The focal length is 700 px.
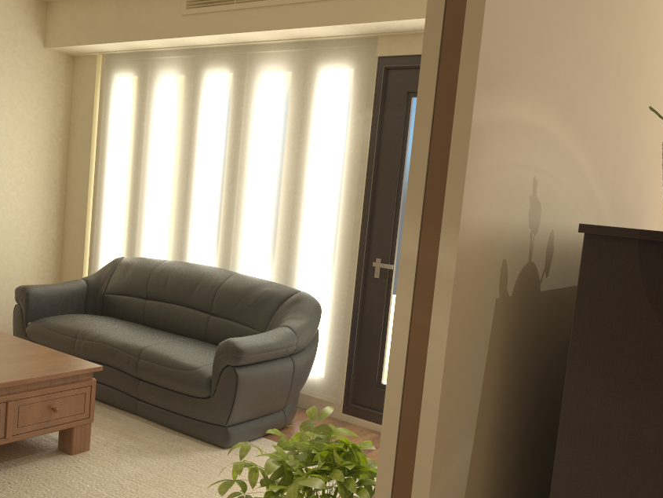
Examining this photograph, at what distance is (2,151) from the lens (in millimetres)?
6008

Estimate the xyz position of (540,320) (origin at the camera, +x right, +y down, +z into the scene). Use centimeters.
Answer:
(49, 17, 165)

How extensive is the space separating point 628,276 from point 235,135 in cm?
432

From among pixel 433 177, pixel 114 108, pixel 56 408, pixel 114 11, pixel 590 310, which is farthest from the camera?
pixel 114 108

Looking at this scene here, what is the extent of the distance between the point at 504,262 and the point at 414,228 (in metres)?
0.26

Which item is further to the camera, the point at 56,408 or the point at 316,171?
the point at 316,171

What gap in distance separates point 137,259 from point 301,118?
5.83 ft

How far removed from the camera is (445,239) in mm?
1219

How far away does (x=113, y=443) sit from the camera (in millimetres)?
3933

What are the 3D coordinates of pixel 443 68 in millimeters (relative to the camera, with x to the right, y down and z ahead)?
(195, -313, 1222)

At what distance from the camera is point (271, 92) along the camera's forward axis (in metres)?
5.11

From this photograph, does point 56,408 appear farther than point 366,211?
No

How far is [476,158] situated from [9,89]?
5.78 meters

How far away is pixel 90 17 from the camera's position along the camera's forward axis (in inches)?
230

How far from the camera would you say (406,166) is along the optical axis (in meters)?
4.56

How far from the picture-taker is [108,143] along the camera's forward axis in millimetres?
6163

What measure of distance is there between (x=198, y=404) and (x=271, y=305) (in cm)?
87

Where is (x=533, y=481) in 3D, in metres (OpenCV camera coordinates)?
(0.52, 0.59, 1.77)

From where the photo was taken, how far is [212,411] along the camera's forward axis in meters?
4.04

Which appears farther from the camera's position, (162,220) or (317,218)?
(162,220)

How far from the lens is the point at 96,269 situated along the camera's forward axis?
247 inches

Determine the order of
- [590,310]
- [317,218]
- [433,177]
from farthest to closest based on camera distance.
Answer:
[317,218]
[590,310]
[433,177]

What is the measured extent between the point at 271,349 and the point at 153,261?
1.72 meters
